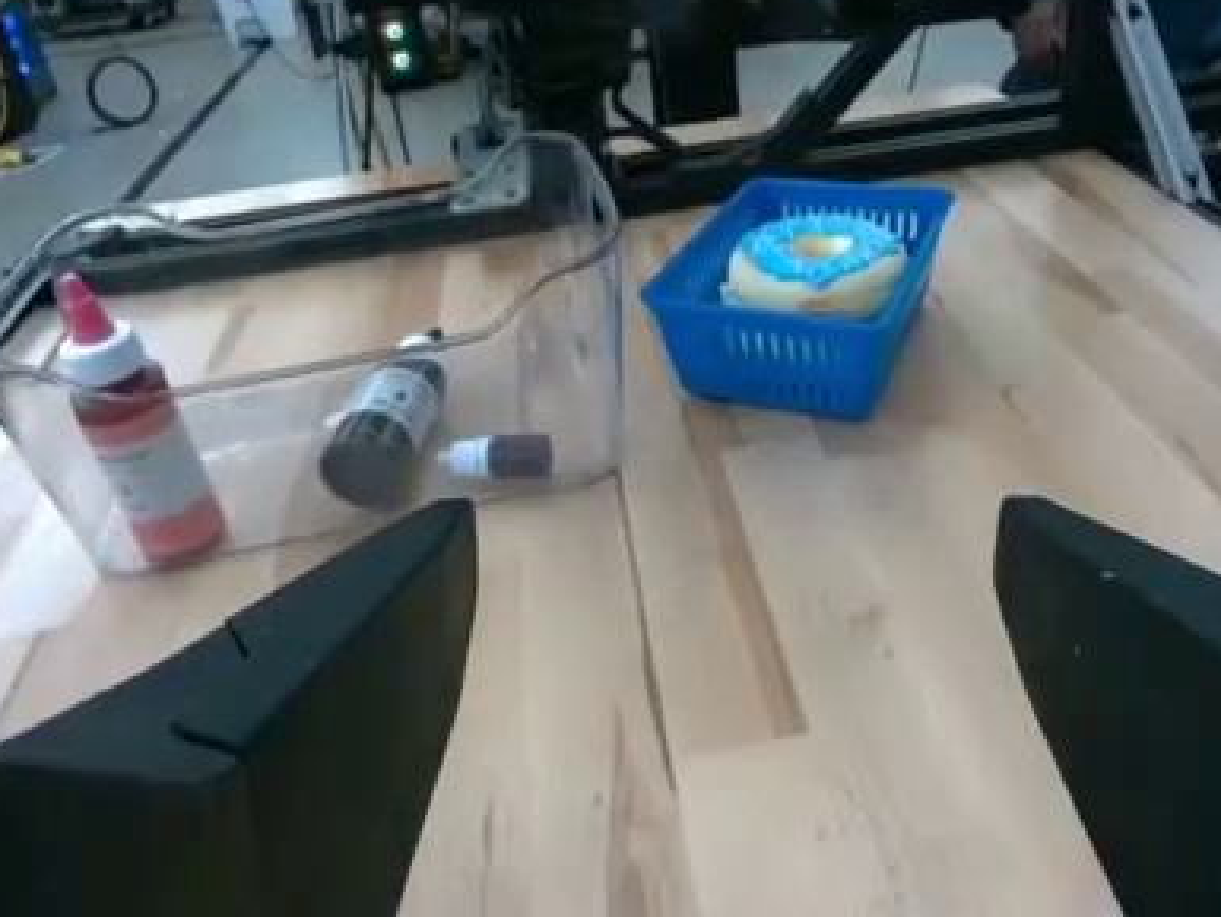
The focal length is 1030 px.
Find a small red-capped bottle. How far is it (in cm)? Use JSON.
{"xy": [128, 420], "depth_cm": 38.2}
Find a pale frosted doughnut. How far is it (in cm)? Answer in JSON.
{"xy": [819, 264], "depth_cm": 45.6}
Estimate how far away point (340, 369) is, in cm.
38.7
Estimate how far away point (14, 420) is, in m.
0.376
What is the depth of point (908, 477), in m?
0.418
